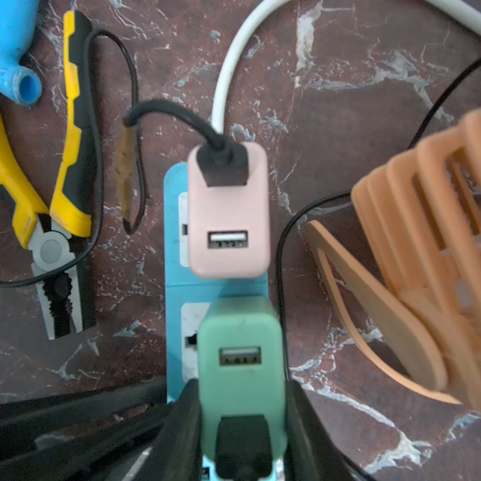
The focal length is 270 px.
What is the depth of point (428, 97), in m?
0.162
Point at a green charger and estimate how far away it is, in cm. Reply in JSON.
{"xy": [239, 333], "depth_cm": 8.1}
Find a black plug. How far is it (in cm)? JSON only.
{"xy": [222, 164], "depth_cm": 7.6}
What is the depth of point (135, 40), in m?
0.172
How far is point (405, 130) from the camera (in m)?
0.161
